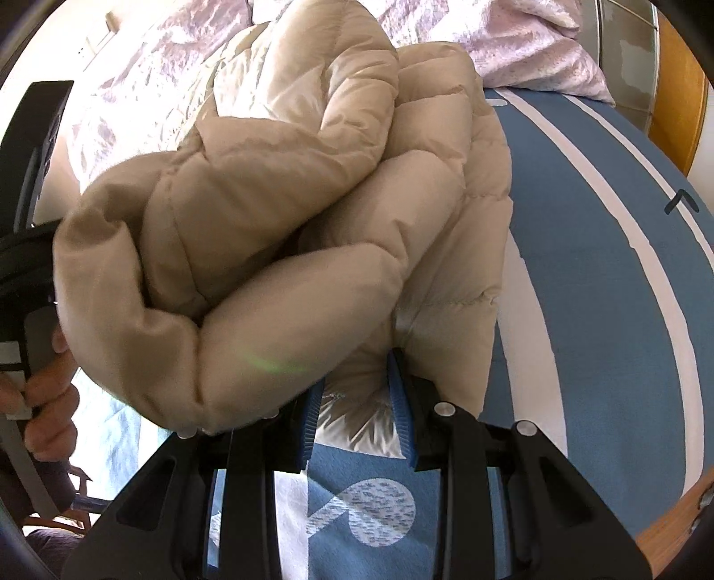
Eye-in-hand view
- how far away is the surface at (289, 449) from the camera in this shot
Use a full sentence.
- By my estimate, the surface at (289, 449) is 0.062 meters from the camera.
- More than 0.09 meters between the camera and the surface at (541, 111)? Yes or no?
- yes
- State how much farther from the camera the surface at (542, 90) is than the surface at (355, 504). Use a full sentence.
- The depth of the surface at (542, 90) minus the depth of the surface at (355, 504) comes out to 0.150 meters.
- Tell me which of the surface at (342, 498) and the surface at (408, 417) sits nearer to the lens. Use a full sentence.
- Checking the surface at (342, 498) against the surface at (408, 417), the one with less depth is the surface at (408, 417).
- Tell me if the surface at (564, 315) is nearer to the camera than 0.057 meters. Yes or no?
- no
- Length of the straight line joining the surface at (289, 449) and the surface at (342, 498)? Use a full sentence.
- The distance from the surface at (289, 449) to the surface at (342, 498) is 0.066 meters.
